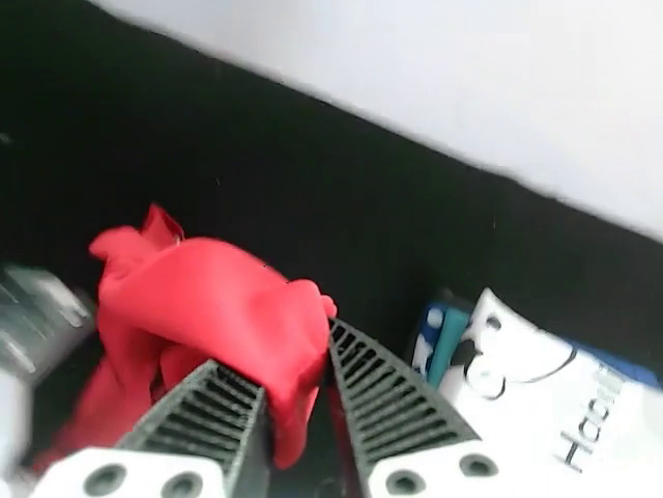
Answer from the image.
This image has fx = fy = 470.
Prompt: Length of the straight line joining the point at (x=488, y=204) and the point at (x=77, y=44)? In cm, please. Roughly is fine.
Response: 39 cm

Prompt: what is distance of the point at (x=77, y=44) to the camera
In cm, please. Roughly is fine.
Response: 41 cm

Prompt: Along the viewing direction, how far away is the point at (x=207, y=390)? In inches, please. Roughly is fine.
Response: 4 in

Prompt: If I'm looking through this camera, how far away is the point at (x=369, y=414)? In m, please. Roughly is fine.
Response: 0.09 m

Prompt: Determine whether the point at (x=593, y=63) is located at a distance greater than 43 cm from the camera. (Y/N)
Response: N

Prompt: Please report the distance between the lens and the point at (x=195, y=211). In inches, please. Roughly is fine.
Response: 15 in

